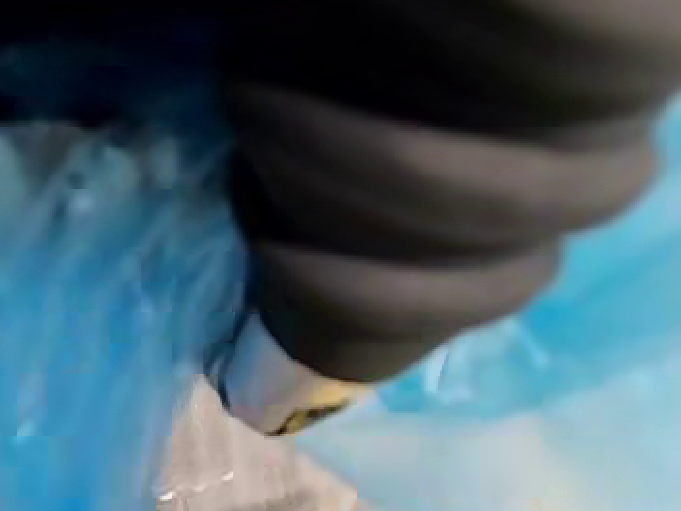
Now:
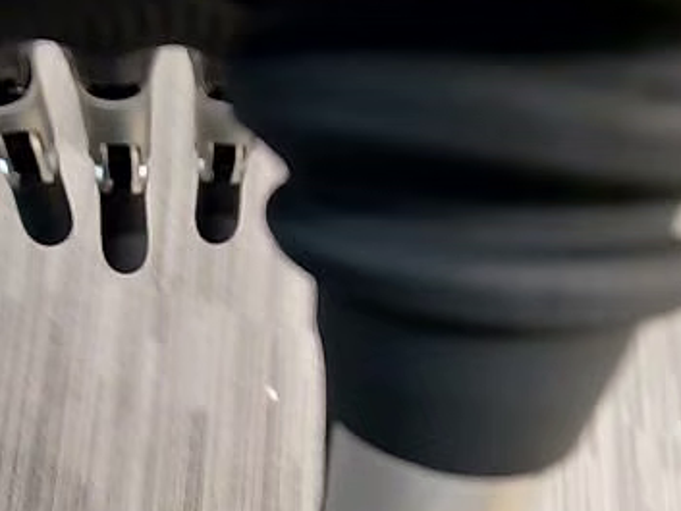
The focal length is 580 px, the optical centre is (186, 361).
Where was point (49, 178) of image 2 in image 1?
moved
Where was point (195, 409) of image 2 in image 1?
hidden
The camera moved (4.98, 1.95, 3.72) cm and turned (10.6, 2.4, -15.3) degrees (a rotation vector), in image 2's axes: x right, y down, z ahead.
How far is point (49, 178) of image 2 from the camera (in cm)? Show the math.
Same point in image 1: it moved, so can't triangulate
Depth by eye ≈ 16.8 cm
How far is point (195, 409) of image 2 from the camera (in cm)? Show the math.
Same point in image 1: hidden, so can't triangulate
Depth by eye ≈ 69.3 cm
